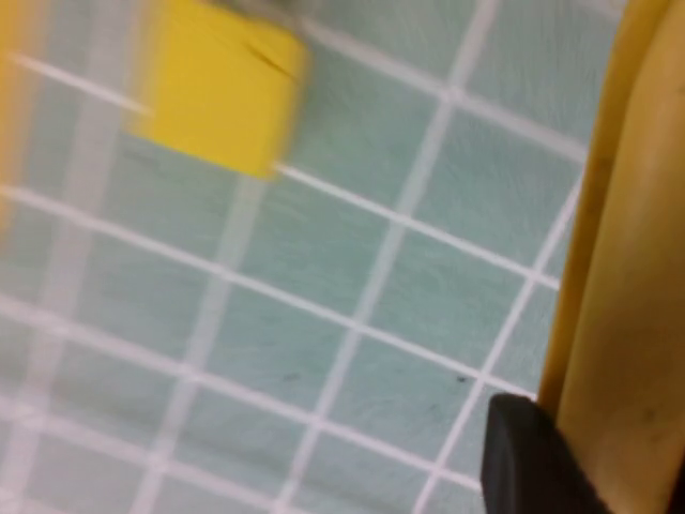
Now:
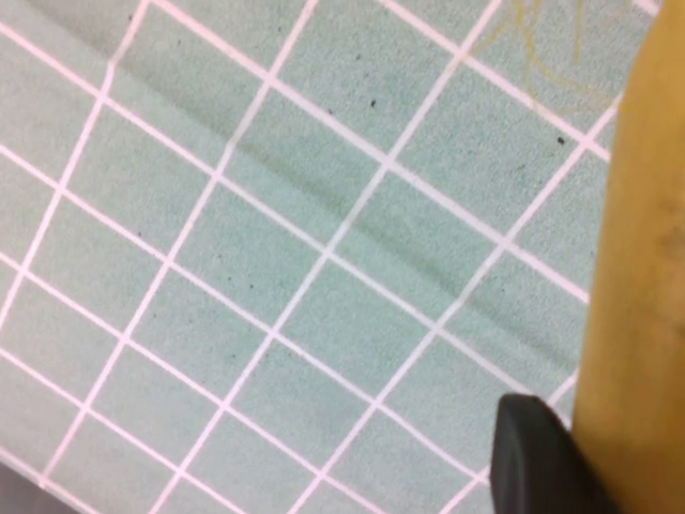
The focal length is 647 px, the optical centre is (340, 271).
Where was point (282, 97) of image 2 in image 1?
[201, 386]
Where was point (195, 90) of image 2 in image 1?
[114, 395]
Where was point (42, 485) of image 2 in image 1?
out of view
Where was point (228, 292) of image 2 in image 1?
out of view
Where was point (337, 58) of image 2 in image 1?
[248, 345]
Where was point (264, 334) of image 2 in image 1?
out of view
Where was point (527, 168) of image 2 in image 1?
[441, 406]
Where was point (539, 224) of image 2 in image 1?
[464, 450]
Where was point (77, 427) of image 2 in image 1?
out of view
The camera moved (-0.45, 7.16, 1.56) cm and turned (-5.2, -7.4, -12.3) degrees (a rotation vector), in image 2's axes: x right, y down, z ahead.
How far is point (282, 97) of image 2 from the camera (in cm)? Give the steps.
Same point in image 1: (201, 386)
Lens distortion: small
With the camera's turn undone = (201, 386) rotated by (5.2, 7.4, 12.3) degrees = (273, 302)
Shift in y = 302 - 97 = 205 px
Pixels from centre = 302 - 271 = 31 px
Depth = (focal length * move down - pixels from centre * move ahead) / shift = (647 * 7.16 - 31 * 1.56) / 205 = (4632.52 - 48.36) / 205 = 4584.16 / 205 = 22.4 cm
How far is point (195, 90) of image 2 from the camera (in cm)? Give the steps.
Same point in image 1: (114, 395)
Lens distortion: small
With the camera's turn undone = (114, 395) rotated by (5.2, 7.4, 12.3) degrees = (192, 292)
Shift in y = 292 - 90 = 202 px
Pixels from centre = 292 - 271 = 21 px
Depth = (focal length * move down - pixels from centre * move ahead) / shift = (647 * 7.16 - 21 * 1.56) / 202 = (4632.52 - 32.76) / 202 = 4599.76 / 202 = 22.8 cm
